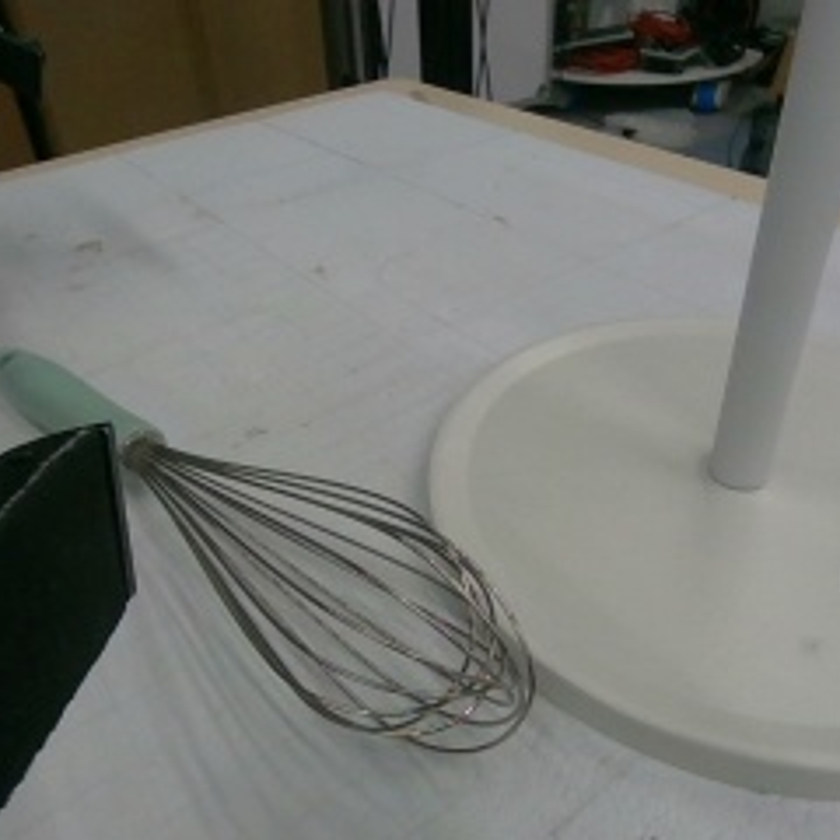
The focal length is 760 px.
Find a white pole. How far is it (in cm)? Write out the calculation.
Location: (824, 110)
Opposite edges: (759, 230), (827, 248)
Span in pixels = sqrt((827 - 759)**2 + (248 - 230)**2) = 70 px
Physical span ~ 1.8 cm
Depth = focal length * physical span / span in pixels = 760 * 1.8 / 70 = 19.5 cm
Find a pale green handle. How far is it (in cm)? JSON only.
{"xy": [43, 390], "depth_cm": 30.1}
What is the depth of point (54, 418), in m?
0.29
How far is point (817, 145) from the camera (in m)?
0.19
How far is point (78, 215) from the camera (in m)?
0.51
